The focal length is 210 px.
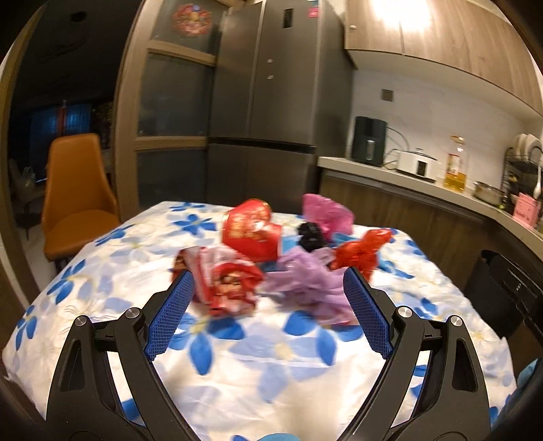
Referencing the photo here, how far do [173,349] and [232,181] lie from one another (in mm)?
1101

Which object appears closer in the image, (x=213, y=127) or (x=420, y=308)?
(x=420, y=308)

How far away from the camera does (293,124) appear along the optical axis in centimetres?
89.6

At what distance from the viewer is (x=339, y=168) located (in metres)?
0.948

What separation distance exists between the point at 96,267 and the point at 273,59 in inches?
43.93

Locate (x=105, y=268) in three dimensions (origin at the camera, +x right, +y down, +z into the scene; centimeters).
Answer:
(-24.6, 7.9, 23.2)

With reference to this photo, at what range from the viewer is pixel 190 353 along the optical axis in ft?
0.513

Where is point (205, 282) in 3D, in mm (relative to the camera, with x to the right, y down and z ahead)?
(-66, 69, 201)

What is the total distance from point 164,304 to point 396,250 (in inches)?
21.06

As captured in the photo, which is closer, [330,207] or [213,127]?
[330,207]

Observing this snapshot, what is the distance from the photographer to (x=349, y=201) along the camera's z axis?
0.972 metres

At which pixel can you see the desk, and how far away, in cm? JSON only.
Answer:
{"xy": [238, 373], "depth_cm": 14.6}

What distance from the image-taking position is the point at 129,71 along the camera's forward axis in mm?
681

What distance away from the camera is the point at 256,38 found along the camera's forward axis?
2.781 feet

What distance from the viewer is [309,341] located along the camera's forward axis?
198 millimetres

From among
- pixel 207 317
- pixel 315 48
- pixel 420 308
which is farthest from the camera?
pixel 315 48

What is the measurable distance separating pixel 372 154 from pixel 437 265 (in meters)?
0.728

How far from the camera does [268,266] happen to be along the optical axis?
11.92 inches
